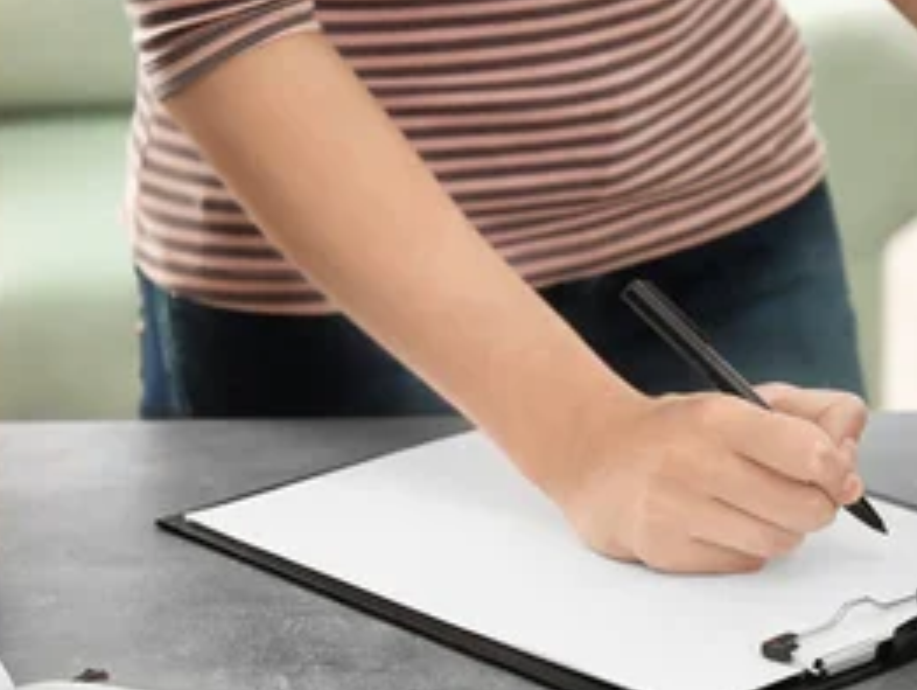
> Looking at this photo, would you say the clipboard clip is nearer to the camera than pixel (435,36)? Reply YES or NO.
YES
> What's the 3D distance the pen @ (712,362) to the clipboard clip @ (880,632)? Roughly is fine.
approximately 0.2 m
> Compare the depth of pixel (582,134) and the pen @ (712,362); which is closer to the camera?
the pen @ (712,362)
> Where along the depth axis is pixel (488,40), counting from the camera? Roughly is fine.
approximately 1.9 m
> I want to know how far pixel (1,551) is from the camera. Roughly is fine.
approximately 1.6 m
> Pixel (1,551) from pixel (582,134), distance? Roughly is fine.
approximately 0.4 m
